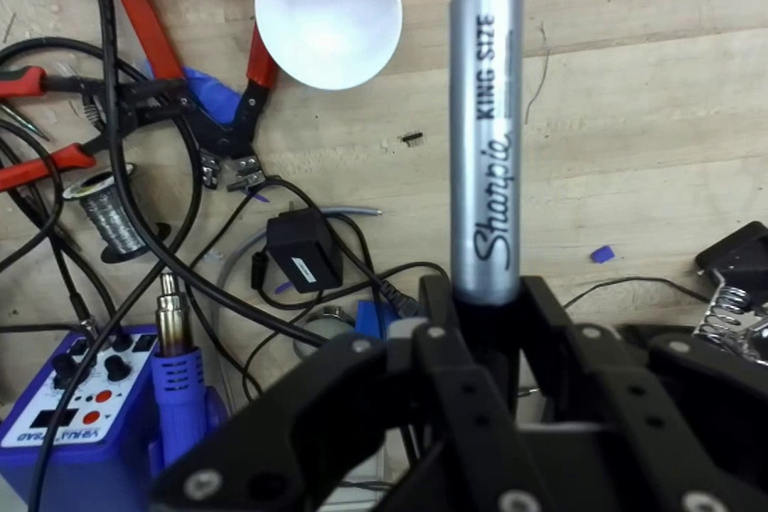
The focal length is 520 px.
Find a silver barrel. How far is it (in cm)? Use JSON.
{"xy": [486, 156], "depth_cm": 14.2}
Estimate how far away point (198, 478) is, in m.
0.082
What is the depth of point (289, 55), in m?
0.271
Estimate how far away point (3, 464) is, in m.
0.380
